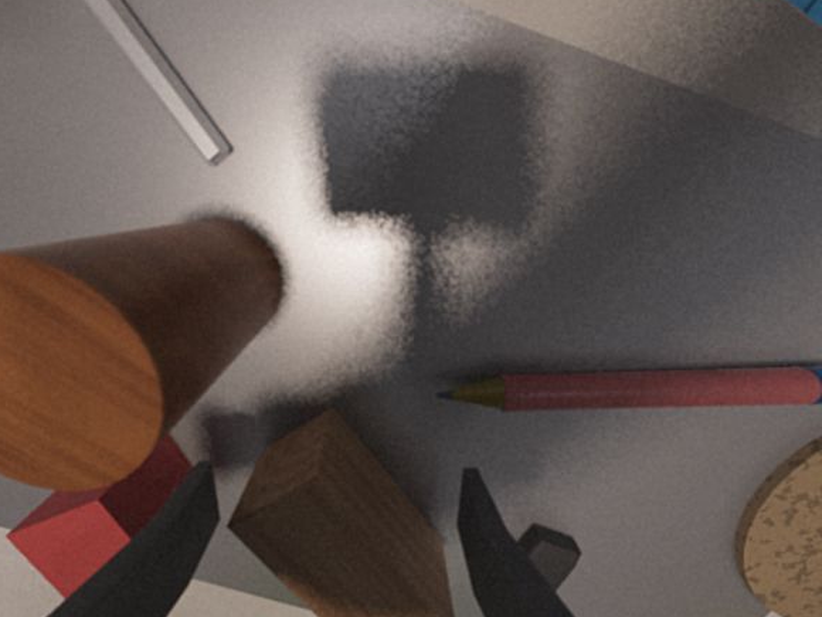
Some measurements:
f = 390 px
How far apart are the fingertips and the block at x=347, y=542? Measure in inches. 0.5
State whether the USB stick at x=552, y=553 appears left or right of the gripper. right
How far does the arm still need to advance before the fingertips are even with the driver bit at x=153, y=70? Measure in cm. 2.1
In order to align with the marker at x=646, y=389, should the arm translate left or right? right
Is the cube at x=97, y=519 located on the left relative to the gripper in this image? yes
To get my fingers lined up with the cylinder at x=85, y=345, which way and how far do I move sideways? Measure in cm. left 3.0
